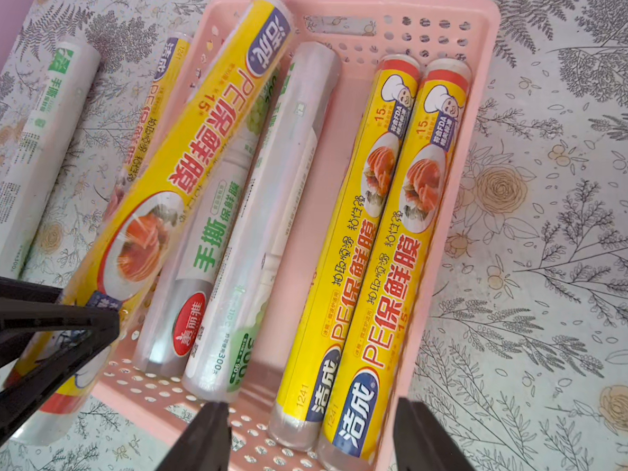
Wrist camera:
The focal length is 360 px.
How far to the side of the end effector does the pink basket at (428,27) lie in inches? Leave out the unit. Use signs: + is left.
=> -3.7
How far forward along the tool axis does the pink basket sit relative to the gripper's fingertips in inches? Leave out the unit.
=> 10.1
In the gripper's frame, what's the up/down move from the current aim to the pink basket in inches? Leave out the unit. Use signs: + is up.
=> 3.6
